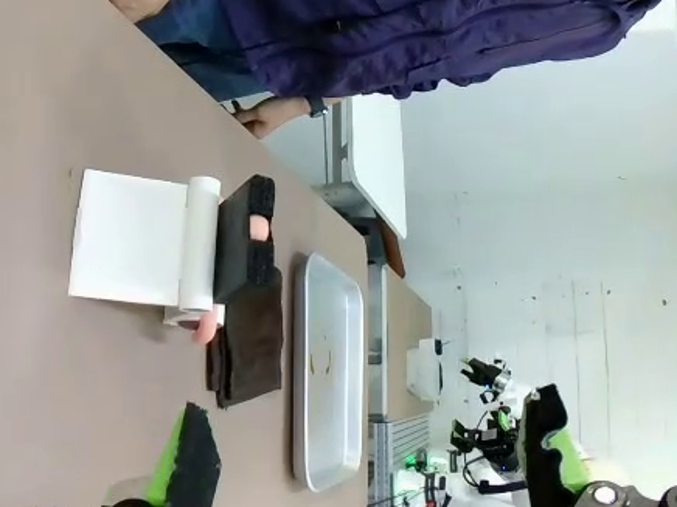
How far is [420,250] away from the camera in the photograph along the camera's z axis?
4163 mm

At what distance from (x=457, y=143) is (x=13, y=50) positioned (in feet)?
11.00

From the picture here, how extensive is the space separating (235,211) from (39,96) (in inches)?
6.83

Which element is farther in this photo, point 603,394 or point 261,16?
point 603,394

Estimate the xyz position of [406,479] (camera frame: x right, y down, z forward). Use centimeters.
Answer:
(26.0, 86.7, 203.3)

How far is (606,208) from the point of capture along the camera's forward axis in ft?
12.09

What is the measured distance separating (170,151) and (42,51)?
0.19 m

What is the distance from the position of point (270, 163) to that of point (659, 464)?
3638 mm

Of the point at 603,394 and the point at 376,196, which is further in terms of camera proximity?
the point at 603,394

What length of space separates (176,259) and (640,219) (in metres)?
3.87

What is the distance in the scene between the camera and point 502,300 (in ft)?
12.68

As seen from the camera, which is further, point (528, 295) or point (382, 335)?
point (528, 295)

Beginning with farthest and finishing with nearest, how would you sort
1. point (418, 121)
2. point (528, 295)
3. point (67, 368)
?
point (528, 295) > point (418, 121) > point (67, 368)

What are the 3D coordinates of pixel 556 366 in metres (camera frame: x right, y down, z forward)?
(1.490, 0.782, 3.618)

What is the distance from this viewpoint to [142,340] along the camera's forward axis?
473 millimetres

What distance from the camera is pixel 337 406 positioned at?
0.98 meters

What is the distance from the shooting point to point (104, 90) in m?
0.44

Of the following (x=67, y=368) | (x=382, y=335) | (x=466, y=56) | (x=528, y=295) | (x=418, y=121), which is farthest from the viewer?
(x=528, y=295)

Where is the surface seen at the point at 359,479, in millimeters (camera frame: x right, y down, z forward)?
(44, 458, 1079)

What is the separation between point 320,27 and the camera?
670mm

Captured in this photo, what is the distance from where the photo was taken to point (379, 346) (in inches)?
86.61

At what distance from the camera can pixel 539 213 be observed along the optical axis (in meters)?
3.87

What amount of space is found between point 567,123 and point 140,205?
3.14m
